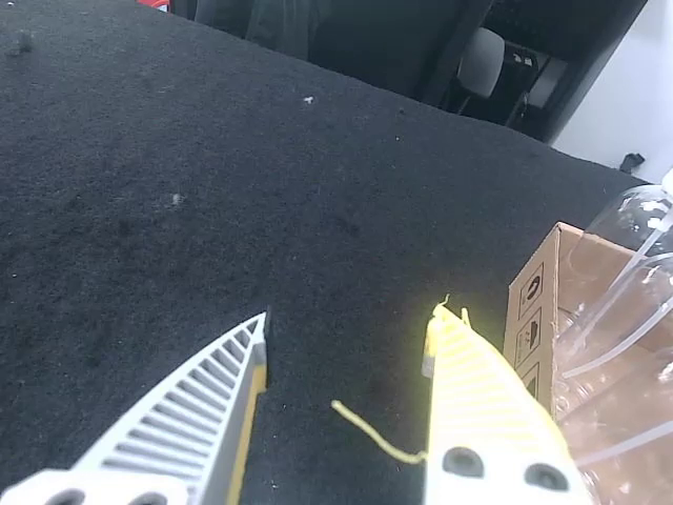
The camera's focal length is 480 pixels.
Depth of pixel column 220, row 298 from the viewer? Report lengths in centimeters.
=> 29.2 centimeters
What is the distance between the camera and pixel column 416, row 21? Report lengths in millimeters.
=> 611 millimeters
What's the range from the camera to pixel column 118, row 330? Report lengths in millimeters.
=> 263 millimeters
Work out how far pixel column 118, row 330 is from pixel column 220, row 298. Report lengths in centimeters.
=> 5.9 centimeters
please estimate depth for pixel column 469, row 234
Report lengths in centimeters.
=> 38.4 centimeters
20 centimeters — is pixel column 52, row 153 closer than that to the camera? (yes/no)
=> No
